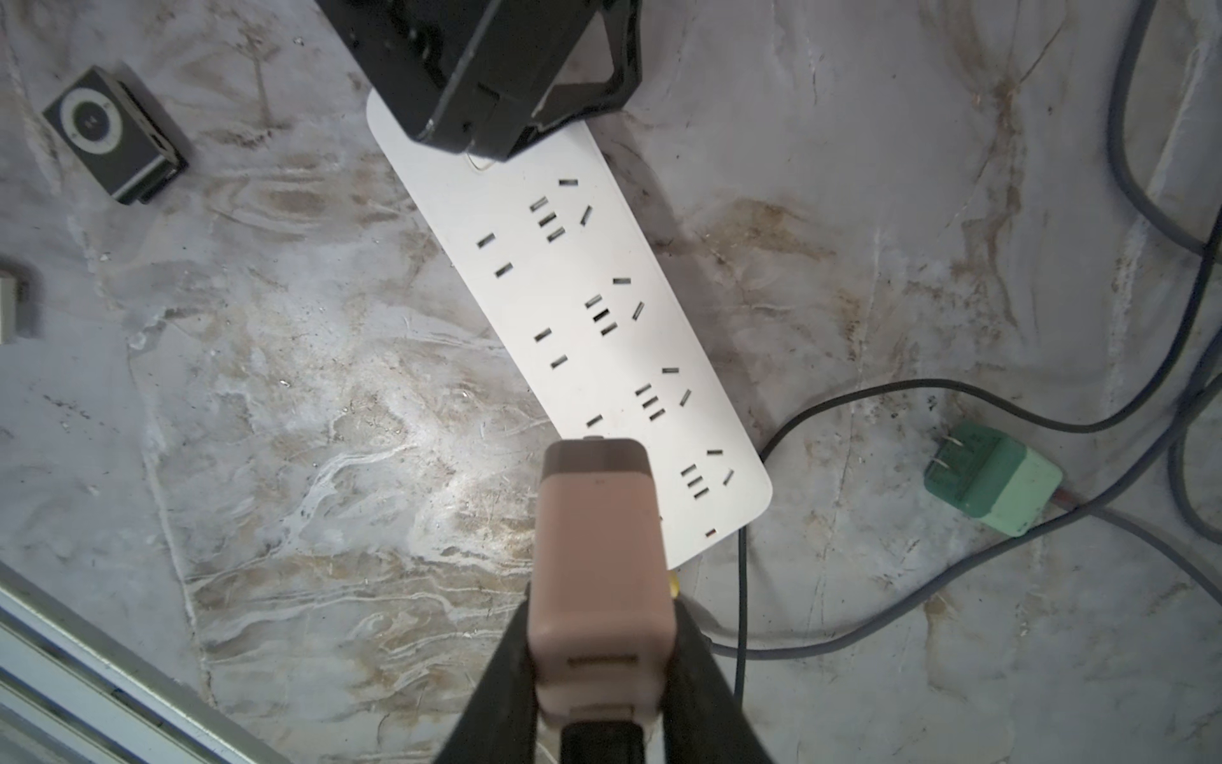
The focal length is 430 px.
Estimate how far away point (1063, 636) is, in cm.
26.3
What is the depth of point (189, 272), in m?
0.195
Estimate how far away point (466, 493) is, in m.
0.223
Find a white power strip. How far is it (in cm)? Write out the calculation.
Position in the image: (532, 224)
Edges: (504, 343), (651, 252)
Apparent size = √((651 - 504)² + (343 - 252)²) = 173 px
Real size ≈ 7.4 cm
Depth = focal length × real size / apparent size = 430 × 7.4 / 173 = 18.4 cm
